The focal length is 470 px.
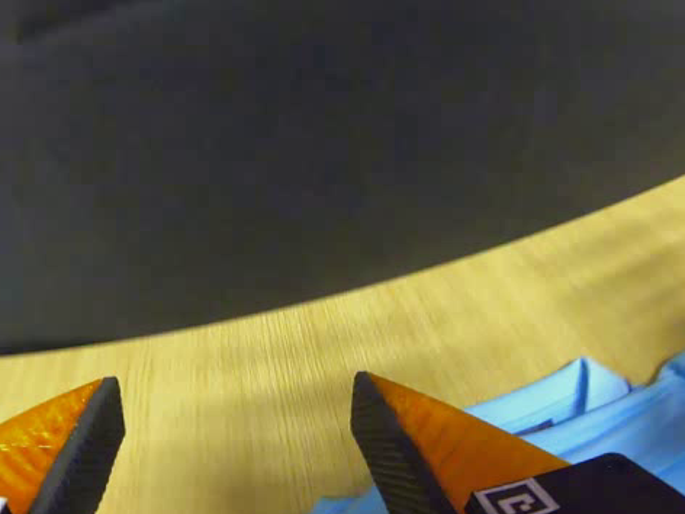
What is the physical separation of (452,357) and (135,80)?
32.4 centimetres

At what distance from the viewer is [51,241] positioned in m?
0.255

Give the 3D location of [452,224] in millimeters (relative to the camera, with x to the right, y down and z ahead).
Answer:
(90, -28, 372)

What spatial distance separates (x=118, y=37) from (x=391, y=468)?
0.764ft

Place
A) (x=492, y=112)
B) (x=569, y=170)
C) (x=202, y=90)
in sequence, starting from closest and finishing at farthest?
(x=202, y=90)
(x=492, y=112)
(x=569, y=170)

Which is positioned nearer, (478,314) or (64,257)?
(64,257)

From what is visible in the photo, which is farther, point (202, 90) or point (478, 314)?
point (478, 314)

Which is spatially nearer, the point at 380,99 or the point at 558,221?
the point at 380,99

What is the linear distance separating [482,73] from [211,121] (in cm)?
17.7

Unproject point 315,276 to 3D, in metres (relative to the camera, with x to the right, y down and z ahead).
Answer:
(-0.021, 0.018, 0.366)

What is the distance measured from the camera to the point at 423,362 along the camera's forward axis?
14.55 inches

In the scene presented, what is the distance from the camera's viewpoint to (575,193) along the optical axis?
406 mm

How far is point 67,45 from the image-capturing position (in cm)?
17.6

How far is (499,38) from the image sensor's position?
257 millimetres

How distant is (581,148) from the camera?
36.0cm

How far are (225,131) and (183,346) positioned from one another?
0.731 ft

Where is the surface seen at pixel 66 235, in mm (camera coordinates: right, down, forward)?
(-173, -12, 255)

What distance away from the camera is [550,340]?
1.228ft

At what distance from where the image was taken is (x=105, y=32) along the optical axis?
7.09 inches

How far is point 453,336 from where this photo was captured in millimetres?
383

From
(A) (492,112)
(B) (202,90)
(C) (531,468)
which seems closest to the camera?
(C) (531,468)

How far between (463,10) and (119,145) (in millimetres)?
222

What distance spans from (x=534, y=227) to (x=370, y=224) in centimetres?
18.0
